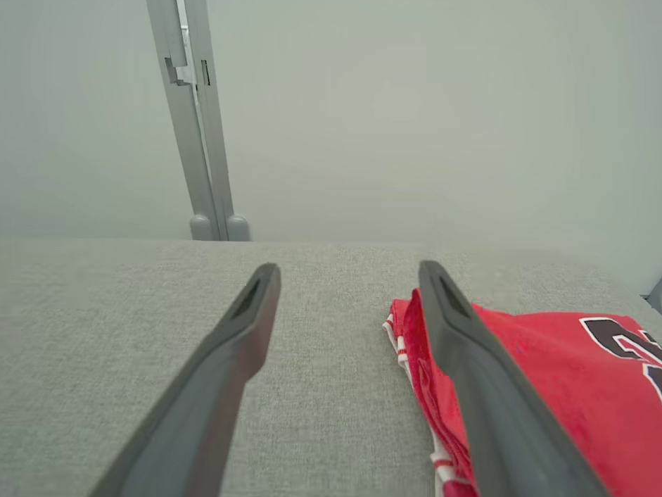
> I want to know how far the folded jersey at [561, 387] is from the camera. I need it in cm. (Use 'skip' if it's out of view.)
Its depth is about 19 cm.
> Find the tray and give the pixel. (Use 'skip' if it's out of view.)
skip
